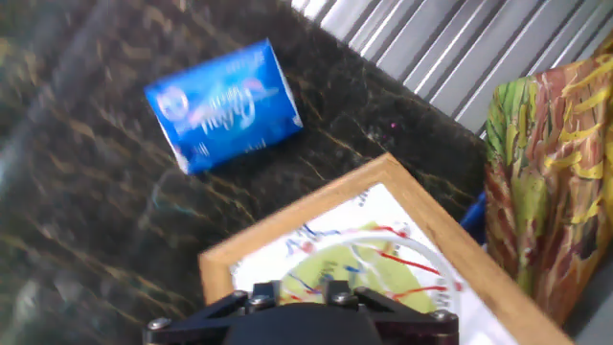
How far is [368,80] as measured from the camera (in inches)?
21.10

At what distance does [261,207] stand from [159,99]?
0.576 ft

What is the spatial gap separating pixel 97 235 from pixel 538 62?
595mm

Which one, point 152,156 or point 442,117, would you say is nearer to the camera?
point 152,156

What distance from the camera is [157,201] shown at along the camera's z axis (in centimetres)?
51.8

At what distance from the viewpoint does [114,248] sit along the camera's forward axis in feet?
1.700

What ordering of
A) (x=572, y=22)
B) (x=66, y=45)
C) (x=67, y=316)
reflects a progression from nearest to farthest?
(x=66, y=45), (x=67, y=316), (x=572, y=22)

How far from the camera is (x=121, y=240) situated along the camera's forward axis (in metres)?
0.518

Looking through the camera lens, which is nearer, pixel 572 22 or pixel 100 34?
pixel 100 34

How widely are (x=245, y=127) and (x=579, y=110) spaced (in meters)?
0.379

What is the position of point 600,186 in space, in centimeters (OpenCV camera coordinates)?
(31.6, 1.9, 47.2)

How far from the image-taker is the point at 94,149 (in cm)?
50.1

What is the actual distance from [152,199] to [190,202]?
0.142 ft

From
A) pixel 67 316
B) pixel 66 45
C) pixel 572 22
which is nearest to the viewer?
pixel 66 45

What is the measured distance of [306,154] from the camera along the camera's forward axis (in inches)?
21.05

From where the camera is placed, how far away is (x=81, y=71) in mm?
489

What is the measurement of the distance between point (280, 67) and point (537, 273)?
394mm

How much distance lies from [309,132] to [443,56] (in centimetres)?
19.6

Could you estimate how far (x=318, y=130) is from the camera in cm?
53.4

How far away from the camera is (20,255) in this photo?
0.505 metres

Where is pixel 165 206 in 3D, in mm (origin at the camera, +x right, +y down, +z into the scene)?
(-173, 46, 520)

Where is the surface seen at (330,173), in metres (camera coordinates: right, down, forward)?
(0.027, 0.007, 0.541)
